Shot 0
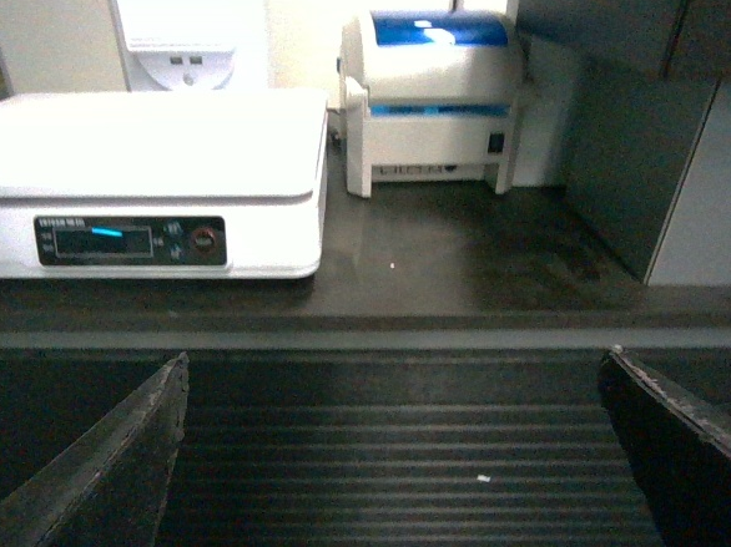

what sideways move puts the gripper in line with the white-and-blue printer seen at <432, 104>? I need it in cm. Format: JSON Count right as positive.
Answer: {"right_cm": 7.1}
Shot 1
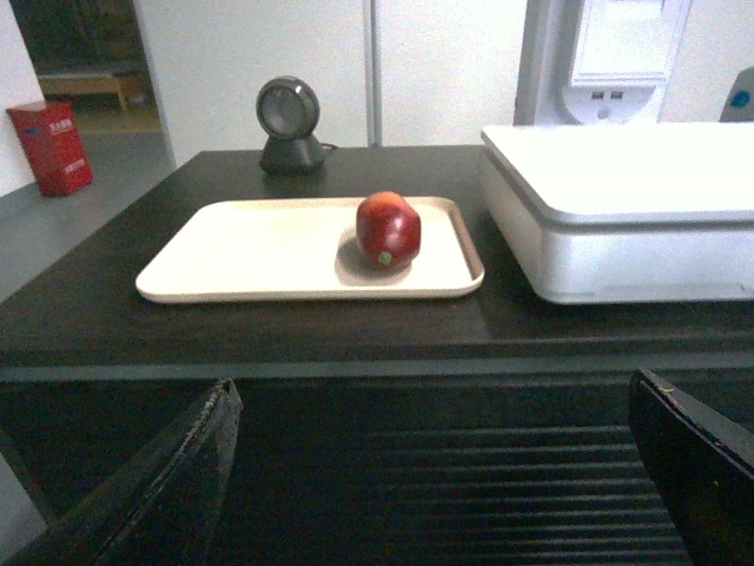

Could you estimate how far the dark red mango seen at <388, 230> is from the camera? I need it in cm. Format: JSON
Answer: {"estimate_cm": 40.5}
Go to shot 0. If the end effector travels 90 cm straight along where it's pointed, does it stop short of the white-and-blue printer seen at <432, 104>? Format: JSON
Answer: {"estimate": false}
